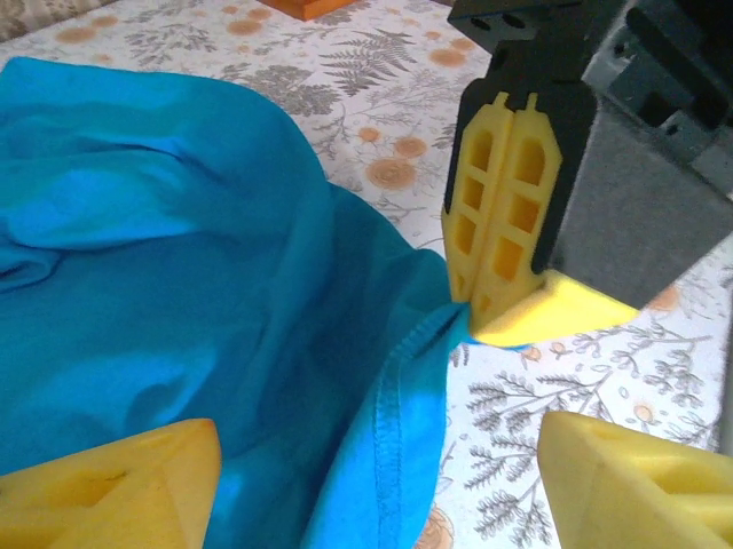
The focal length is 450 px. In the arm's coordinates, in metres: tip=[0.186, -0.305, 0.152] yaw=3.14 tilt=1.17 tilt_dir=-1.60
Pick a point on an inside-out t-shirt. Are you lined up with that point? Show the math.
Inside-out t-shirt: at (172, 286)
Going straight down, the gripper lands at: (373, 479)
Error right in the image ≈ -0.114 m
Error up in the image ≈ 0.132 m
Image right, in the arm's axes = (cos(yaw), sin(yaw)) = (cos(3.14), sin(3.14)) = (-1.000, 0.002)
Image up, in the arm's axes = (-sin(yaw), cos(yaw)) = (-0.002, -1.000)
Move = error right × image right + error up × image up = -0.114 × (-1.000, 0.002) + 0.132 × (-0.002, -1.000) = (0.114, -0.132) m
Goal = tip + move = (0.186, -0.305) + (0.114, -0.132) = (0.300, -0.437) m
Length of the move = √(0.114² + (-0.132)²) = 0.174 m
Lined up (within 0.02 m)? 0.174 ≥ 0.02, so no
